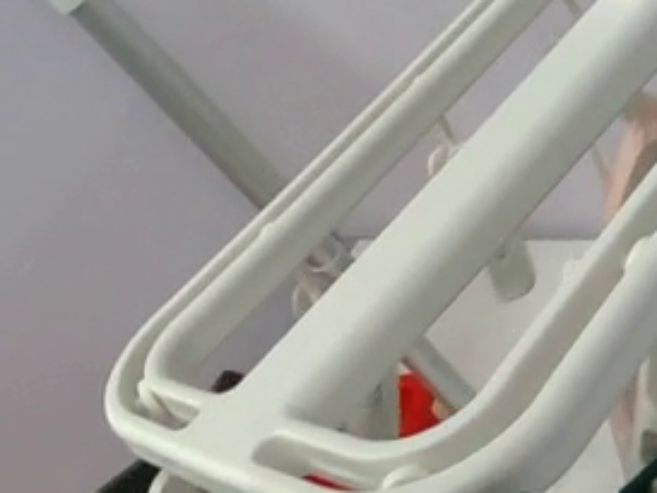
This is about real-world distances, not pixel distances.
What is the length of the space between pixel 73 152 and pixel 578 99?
801mm

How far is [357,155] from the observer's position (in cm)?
28.3

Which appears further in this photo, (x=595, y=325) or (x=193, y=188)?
(x=193, y=188)

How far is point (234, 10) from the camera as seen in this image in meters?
0.860

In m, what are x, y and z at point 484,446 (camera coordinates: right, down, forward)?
(0.027, 0.035, 0.161)

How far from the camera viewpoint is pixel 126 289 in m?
0.990

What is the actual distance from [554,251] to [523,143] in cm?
64.5

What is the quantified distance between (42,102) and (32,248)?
14.1 centimetres

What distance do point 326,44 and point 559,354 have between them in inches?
26.85

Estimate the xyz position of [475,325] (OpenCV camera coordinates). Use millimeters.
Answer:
(131, 72, 843)

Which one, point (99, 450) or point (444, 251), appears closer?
point (444, 251)

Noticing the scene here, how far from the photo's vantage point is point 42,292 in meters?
0.938

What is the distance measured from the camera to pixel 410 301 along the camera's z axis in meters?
0.199

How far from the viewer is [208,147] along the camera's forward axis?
3.358 ft

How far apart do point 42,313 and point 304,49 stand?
1.196 feet

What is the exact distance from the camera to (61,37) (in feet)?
3.102

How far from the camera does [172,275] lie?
102.2 centimetres

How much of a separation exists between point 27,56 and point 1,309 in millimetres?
241

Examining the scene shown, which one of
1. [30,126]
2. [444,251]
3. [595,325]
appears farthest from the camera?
[30,126]

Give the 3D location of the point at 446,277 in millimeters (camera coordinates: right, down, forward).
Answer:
(25, 7, 203)

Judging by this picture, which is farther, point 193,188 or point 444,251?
point 193,188

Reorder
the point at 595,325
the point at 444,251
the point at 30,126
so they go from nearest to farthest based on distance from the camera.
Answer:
the point at 595,325, the point at 444,251, the point at 30,126

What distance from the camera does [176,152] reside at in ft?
3.351
